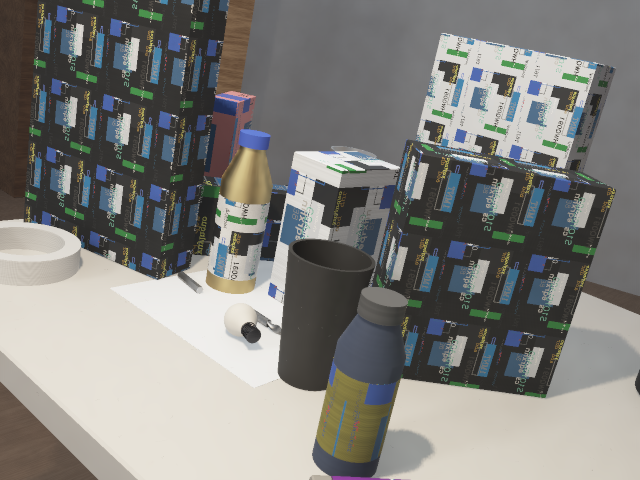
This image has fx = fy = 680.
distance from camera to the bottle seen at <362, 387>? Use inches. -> 16.6 inches
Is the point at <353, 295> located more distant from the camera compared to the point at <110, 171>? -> No
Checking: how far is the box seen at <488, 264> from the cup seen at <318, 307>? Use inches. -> 6.0 inches
